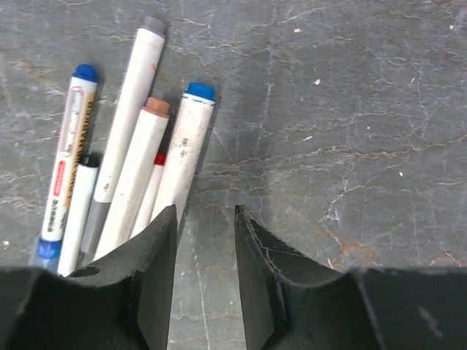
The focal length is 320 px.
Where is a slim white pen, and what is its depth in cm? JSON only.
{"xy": [152, 124], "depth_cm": 14.7}
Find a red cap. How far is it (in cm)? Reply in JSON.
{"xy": [160, 158], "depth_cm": 15.6}
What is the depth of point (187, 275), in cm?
17.6
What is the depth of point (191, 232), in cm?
17.1
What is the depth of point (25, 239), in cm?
17.9
